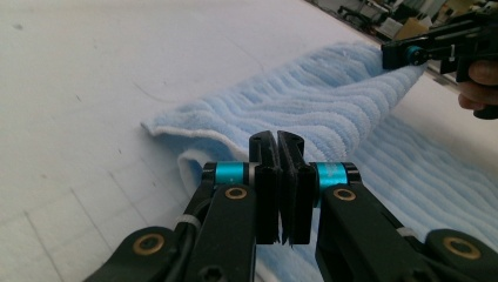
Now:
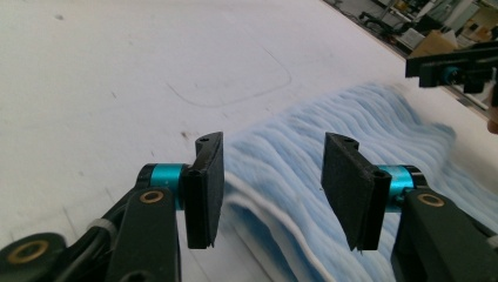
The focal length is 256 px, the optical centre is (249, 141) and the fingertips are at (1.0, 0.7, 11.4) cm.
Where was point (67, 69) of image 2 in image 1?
[28, 77]
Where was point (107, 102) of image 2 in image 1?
[71, 106]
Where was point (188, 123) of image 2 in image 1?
[156, 120]
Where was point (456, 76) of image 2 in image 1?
[418, 56]
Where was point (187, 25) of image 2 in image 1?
[154, 26]
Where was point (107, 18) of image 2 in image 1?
[70, 25]
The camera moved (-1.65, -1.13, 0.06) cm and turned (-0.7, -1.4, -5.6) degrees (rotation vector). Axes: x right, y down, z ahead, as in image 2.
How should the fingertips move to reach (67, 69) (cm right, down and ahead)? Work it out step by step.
In image 1: (28, 77)
Lens distortion: small
Corrected for the turn = (28, 77) rotated by (0.7, 1.4, 5.6) degrees = (45, 54)
Parallax in x = 45 - 67 = -22 px
Pixels from centre = 45 - 249 = -204 px
Depth = (focal length * move right - pixels from centre * move ahead) / parallax = (256 * (-1.65) - (-204) * 0.06) / (-22) = (-422.4 - (-12.24)) / (-22) = -410.16 / (-22) = 18.6 cm
Right of the camera ≈ -13.4 cm
Down from the camera ≈ -5.2 cm
Offset = (right, down, depth) - fingertips = (-13.4, -5.2, 18.6) - (1.0, 0.7, 11.4) = (-14.4, -5.9, 7.2) cm
Between the fingers? no
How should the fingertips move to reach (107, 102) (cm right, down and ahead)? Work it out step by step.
In image 1: (71, 106)
Lens distortion: small
Corrected for the turn = (71, 106) rotated by (0.7, 1.4, 5.6) degrees = (84, 87)
Parallax in x = 84 - 107 = -23 px
Pixels from centre = 84 - 249 = -165 px
Depth = (focal length * move right - pixels from centre * move ahead) / parallax = (256 * (-1.65) - (-165) * 0.06) / (-23) = (-422.4 - (-9.9)) / (-23) = -412.5 / (-23) = 17.9 cm
Right of the camera = (x - centre x) * depth / focal length = (107 - 249) * 17.9 / 256 = -9.9 cm
Down from the camera = (y - centre y) * depth / focal length = (102 - 141) * 17.9 / 256 = -2.7 cm
Offset = (right, down, depth) - fingertips = (-9.9, -2.7, 17.9) - (1.0, 0.7, 11.4) = (-10.9, -3.4, 6.5) cm
Between the fingers? no
